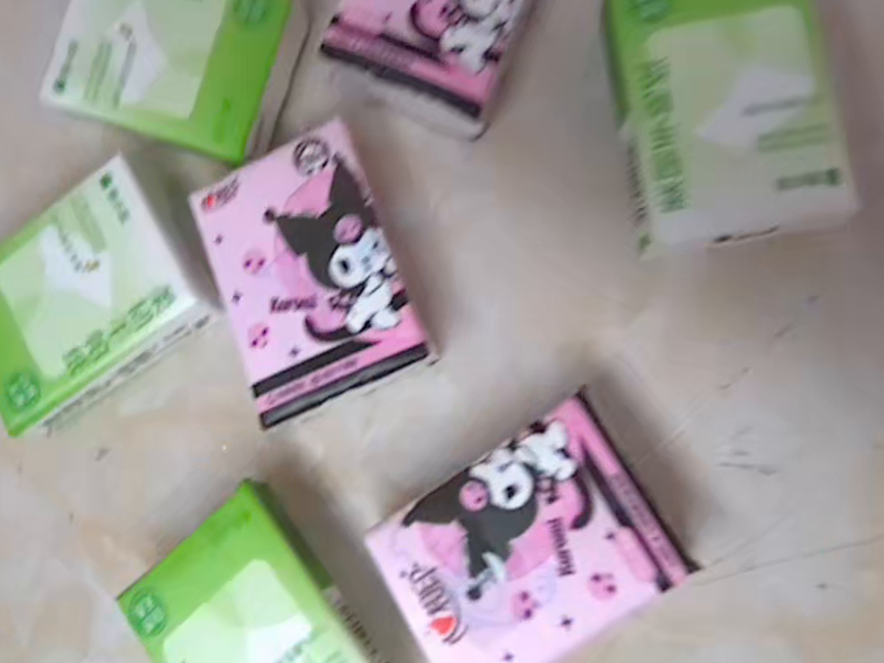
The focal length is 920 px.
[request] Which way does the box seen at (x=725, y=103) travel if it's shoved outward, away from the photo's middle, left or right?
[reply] right
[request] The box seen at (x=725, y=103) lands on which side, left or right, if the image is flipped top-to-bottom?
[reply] right
